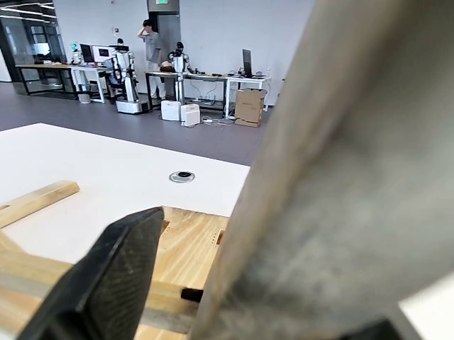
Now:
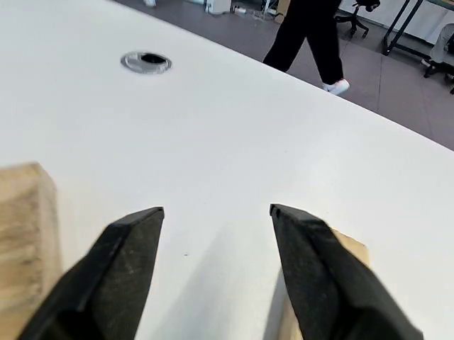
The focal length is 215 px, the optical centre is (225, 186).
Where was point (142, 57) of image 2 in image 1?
[178, 174]
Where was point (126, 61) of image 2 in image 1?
[172, 178]
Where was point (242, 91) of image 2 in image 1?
[239, 179]
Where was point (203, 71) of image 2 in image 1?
[214, 174]
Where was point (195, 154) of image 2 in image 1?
[227, 217]
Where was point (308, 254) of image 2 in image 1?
on the gripper
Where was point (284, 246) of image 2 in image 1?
on the gripper
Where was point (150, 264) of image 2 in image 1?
on the gripper
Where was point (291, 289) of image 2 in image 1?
on the gripper
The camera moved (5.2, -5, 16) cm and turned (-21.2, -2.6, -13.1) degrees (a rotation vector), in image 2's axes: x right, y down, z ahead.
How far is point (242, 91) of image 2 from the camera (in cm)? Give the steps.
Same point in image 1: (239, 179)
Lens distortion: small
Corrected for the turn = (239, 179) rotated by (21.2, 2.6, 13.1) degrees = (261, 100)
Shift in x = 261 - 242 = 19 px
Pixels from centre = 261 - 225 = 36 px
Depth = (focal length * move right - pixels from centre * move ahead) / shift = (215 * 5.2 - 36 * 16) / 19 = (1118 - 576) / 19 = 542 / 19 = 28.5 cm
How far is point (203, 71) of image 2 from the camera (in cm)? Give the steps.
Same point in image 1: (214, 174)
Lens distortion: small
Corrected for the turn = (214, 174) rotated by (21.2, 2.6, 13.1) degrees = (236, 88)
Shift in x = 236 - 203 = 33 px
Pixels from centre = 236 - 225 = 11 px
Depth = (focal length * move right - pixels from centre * move ahead) / shift = (215 * 5.2 - 11 * 16) / 33 = (1118 - 176) / 33 = 942 / 33 = 28.5 cm
